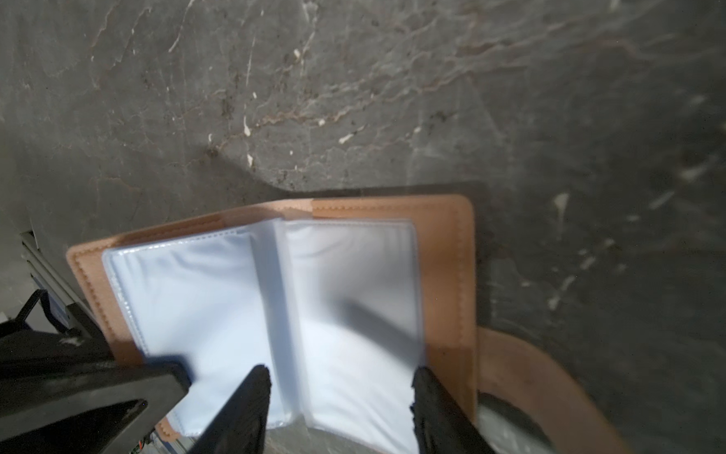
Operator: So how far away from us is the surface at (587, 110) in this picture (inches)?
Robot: 3 inches
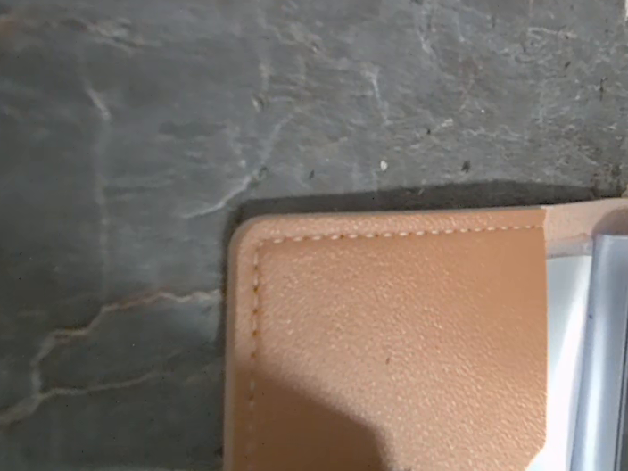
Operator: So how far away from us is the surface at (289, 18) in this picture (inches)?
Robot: 3 inches
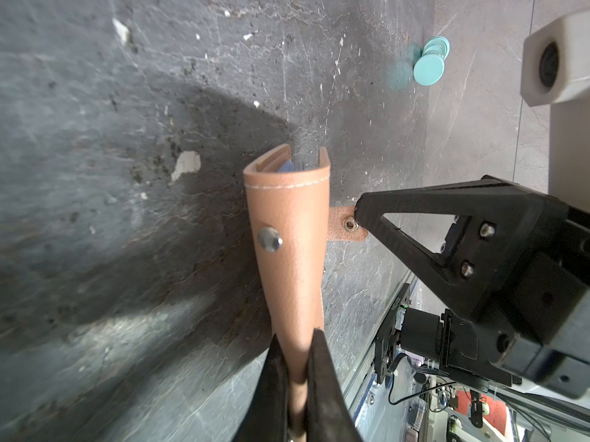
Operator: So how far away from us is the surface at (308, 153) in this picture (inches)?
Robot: 6 inches
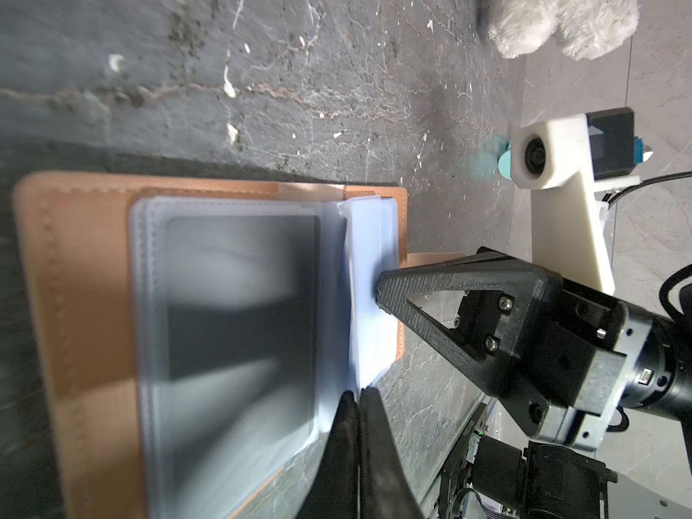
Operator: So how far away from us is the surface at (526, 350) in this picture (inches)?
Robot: 6 inches
